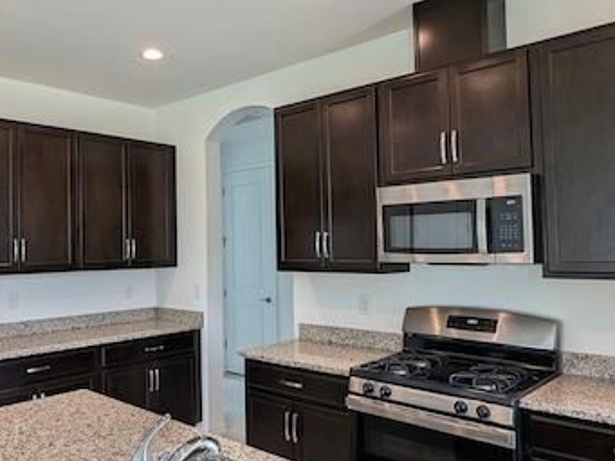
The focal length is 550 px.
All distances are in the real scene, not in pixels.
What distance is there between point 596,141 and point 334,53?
5.44 feet

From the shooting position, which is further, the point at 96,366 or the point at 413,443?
the point at 96,366

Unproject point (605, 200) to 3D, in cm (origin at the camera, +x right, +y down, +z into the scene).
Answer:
(115, -12, 241)

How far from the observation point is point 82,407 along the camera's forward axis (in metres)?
2.00

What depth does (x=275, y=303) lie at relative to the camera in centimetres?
583

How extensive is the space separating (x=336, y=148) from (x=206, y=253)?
154 centimetres

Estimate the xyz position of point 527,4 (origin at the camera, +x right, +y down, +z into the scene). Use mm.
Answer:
(1047, -1110, 2915)

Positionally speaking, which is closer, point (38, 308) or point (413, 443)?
point (413, 443)

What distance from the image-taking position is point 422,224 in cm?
281

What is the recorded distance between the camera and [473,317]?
2959 mm

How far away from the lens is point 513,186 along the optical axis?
2.56 m

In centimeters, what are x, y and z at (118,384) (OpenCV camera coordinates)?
(-129, 105, 358)

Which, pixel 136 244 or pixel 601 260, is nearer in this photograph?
pixel 601 260

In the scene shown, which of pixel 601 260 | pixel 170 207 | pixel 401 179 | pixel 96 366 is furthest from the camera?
pixel 170 207

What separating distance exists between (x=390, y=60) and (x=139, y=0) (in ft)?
4.82

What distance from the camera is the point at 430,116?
2.81 metres

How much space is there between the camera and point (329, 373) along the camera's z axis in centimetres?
287

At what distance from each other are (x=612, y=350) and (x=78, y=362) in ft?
9.47

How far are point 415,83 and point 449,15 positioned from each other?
0.35 meters

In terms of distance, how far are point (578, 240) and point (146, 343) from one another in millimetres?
2717

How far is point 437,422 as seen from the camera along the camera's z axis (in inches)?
95.9

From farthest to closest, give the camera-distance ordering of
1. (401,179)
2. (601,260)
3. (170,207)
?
(170,207) > (401,179) > (601,260)

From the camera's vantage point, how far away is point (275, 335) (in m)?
5.78
